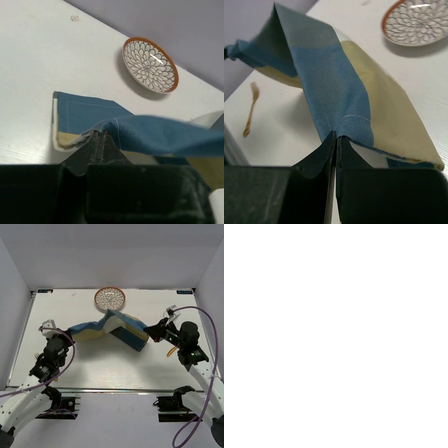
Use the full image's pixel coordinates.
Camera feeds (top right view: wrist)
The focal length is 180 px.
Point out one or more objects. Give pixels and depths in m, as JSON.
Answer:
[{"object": "fork", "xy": [255, 95], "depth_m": 0.670}]

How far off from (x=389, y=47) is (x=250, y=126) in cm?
48.8

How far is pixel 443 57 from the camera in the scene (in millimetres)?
409

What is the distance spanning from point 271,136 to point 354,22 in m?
0.460

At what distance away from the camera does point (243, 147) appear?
0.568 meters

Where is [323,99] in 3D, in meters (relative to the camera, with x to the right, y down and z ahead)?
(-0.012, -0.012, 0.180)

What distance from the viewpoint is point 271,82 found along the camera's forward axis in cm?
66.7

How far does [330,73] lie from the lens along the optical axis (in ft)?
0.654

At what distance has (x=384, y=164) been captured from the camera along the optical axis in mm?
353

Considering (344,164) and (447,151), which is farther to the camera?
(447,151)

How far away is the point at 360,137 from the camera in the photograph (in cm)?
14.7

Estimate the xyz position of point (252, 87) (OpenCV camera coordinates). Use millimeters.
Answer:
(-313, -90, 701)

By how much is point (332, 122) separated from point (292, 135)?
357 millimetres

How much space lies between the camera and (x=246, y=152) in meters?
0.550

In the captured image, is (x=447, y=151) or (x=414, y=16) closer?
(x=447, y=151)

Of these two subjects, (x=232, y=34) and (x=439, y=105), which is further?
(x=232, y=34)

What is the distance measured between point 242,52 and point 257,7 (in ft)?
1.688

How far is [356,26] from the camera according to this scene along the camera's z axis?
60.5 cm
